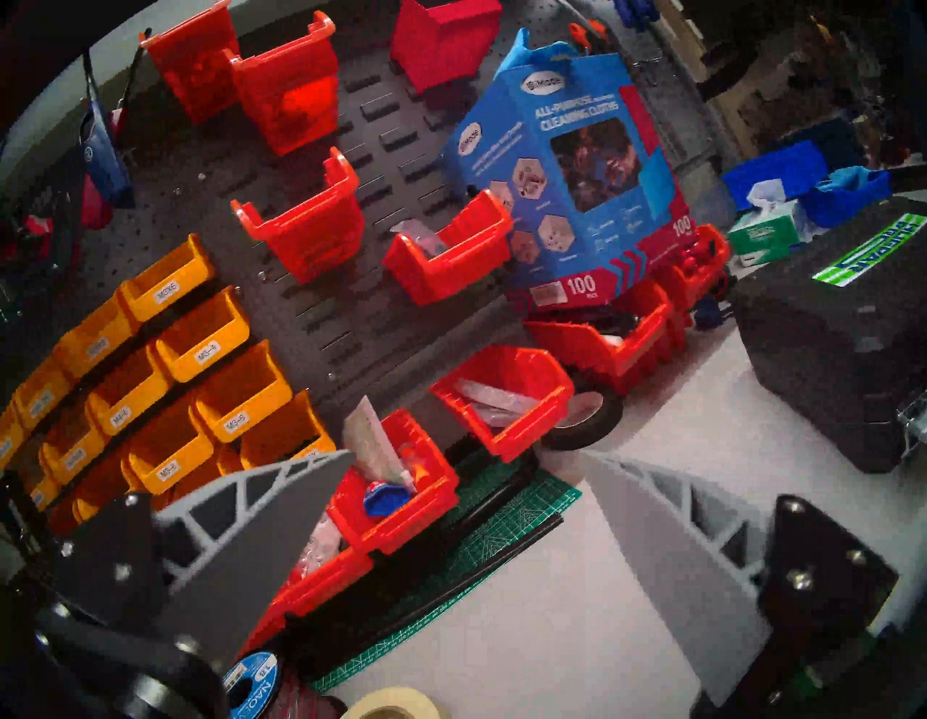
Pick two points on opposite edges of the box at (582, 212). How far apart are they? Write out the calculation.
Real size ≈ 23.5 cm
Endpoints: (511, 67), (621, 292)
Size in the image = sqrt((621 - 511)^2 + (292 - 67)^2) = 250 px
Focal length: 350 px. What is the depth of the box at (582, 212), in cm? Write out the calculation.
Depth = focal length * real size / size in the image = 350 * 23.5 / 250 = 32.9 cm
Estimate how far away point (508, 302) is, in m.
0.49
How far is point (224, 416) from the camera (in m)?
0.37
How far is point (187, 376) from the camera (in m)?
0.33
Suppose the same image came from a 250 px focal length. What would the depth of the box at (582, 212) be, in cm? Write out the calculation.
Depth = focal length * real size / size in the image = 250 * 23.5 / 250 = 23.5 cm
